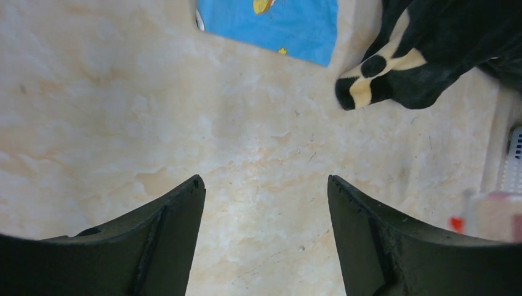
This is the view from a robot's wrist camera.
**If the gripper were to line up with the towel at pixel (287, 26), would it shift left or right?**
Right.

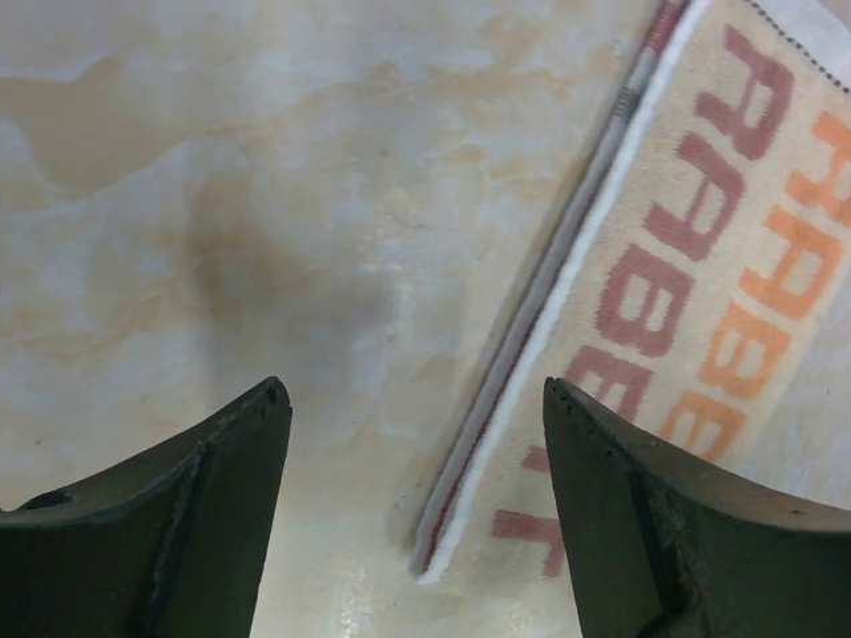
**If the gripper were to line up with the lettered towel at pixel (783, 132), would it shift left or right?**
Right.

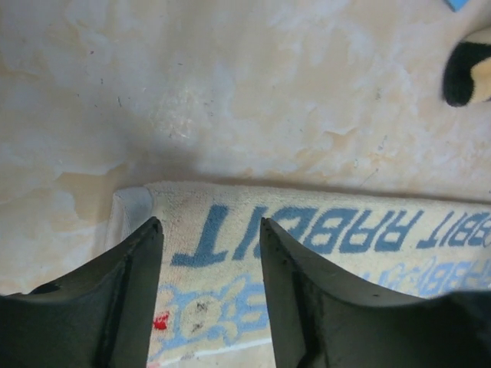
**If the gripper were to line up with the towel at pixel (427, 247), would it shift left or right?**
Right.

